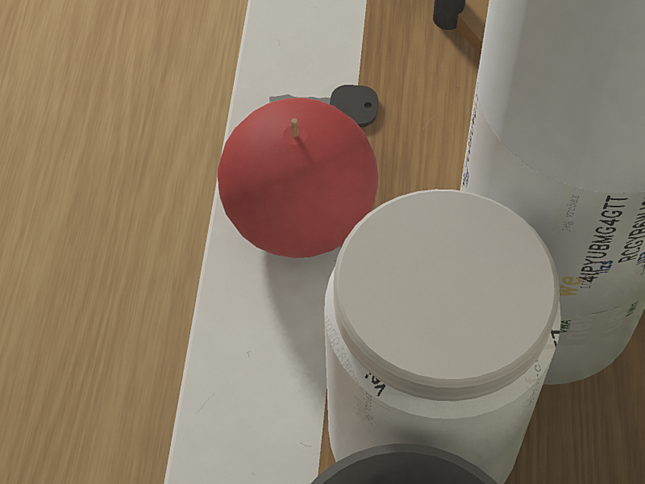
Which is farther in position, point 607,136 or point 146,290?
point 146,290

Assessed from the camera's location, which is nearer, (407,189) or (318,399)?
(318,399)

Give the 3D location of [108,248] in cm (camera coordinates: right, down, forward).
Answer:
(-24.0, 0.8, 130.0)

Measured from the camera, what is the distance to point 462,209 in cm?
40.0

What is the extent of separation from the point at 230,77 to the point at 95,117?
0.17 m

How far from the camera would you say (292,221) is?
501 millimetres

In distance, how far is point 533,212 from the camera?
40.5 cm

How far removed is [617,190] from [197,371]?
221mm

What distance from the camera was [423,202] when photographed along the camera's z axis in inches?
15.83

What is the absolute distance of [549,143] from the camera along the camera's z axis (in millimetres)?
370

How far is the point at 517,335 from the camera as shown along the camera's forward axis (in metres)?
0.38

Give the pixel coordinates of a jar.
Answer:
(439, 329)

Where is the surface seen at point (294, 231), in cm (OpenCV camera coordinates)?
(-1.2, -0.4, 50.5)

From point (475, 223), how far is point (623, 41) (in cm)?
9.7

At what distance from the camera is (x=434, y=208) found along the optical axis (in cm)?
40.1

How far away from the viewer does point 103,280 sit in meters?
1.28

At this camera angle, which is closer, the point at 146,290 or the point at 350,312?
the point at 350,312

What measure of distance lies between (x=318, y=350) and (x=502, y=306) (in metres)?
0.16
